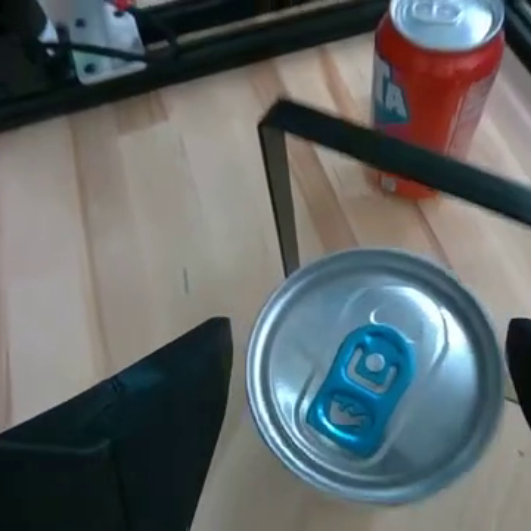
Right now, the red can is 0.169 meters from the gripper tips.
